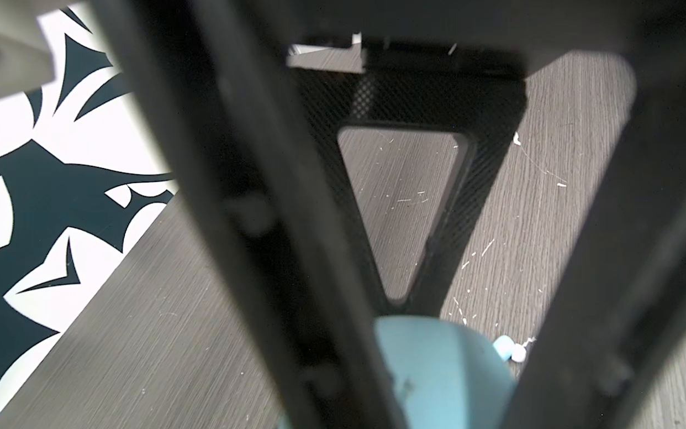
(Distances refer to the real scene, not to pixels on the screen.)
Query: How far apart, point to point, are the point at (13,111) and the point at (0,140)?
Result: 40 mm
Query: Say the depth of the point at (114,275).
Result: 624 mm
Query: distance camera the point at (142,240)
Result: 651 mm
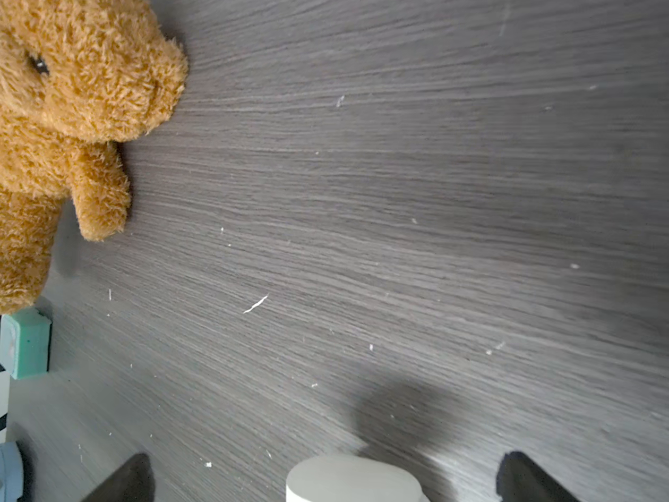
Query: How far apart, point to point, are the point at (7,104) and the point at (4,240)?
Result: 136 mm
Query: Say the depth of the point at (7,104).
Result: 238 mm
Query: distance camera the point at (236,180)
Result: 241 mm
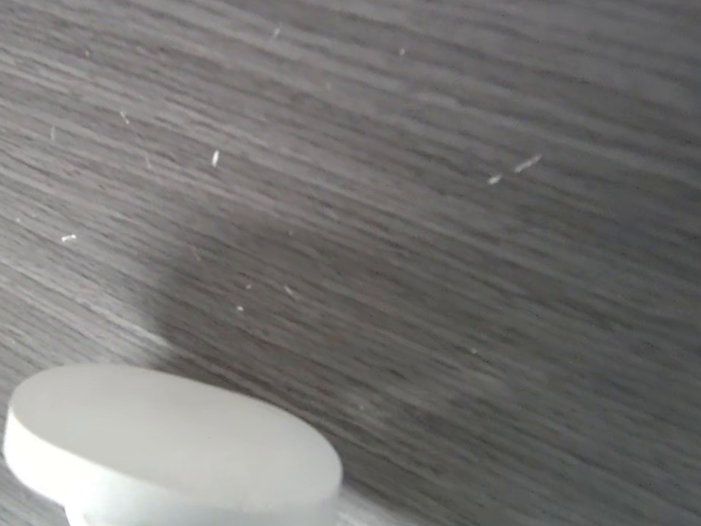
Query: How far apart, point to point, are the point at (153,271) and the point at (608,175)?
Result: 91 mm
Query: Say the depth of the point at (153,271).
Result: 114 mm
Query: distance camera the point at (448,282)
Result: 114 mm
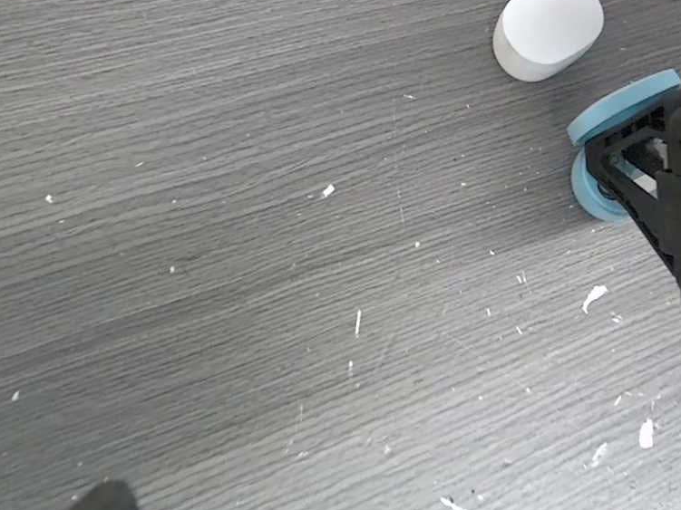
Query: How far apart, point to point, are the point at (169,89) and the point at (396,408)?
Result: 169 mm
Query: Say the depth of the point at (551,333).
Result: 277 mm
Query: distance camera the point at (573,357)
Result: 275 mm
